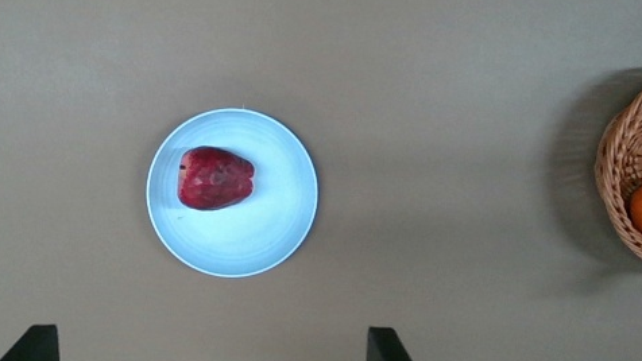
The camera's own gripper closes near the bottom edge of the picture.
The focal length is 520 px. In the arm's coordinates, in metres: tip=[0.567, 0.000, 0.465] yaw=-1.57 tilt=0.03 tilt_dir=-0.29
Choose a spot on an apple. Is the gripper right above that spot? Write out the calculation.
Apple: at (216, 177)
Spot straight below the gripper: (234, 194)
Gap right in the image ≈ -0.019 m
Gap up in the image ≈ 0.021 m
Image right, in the arm's axes = (cos(yaw), sin(yaw)) = (cos(-1.57), sin(-1.57)) = (0.001, -1.000)
Image up, in the arm's axes = (-sin(yaw), cos(yaw)) = (1.000, 0.001)
Move = gap right × image right + gap up × image up = -0.019 × (0.001, -1.000) + 0.021 × (1.000, 0.001) = (0.021, 0.019) m
New position = tip + move = (0.567, 0.000) + (0.021, 0.019) = (0.588, 0.019) m
Length of the move = √(0.021² + 0.019²) = 0.028 m
Lined up (within 0.02 m)? 0.028 ≥ 0.02, so no
